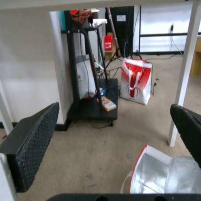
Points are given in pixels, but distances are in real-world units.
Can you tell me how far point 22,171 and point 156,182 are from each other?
1.873ft

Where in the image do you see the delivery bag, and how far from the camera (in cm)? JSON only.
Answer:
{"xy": [160, 173], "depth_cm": 49.9}

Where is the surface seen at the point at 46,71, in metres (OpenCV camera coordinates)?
(-0.375, -0.149, 0.938)

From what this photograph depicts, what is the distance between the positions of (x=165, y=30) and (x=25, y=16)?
254.0 cm

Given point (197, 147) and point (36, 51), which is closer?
point (197, 147)

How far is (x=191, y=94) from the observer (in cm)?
143.2

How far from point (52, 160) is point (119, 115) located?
62.1 cm

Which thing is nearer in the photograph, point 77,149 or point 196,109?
point 77,149

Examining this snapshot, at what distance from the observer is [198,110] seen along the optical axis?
119.6cm

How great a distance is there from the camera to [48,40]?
86.3cm

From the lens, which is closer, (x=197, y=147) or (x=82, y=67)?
(x=197, y=147)

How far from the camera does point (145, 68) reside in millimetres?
1224

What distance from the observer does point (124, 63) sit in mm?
1336

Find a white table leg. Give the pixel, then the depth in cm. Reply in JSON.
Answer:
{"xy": [185, 72], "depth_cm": 71.0}

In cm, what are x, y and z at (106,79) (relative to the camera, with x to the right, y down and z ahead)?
(7.0, -17.4, 148.9)

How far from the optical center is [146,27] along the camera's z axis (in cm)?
261.4

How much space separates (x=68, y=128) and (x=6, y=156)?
1086mm

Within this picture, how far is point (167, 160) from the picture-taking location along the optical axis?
18.24 inches

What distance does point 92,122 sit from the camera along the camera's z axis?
45.64 inches
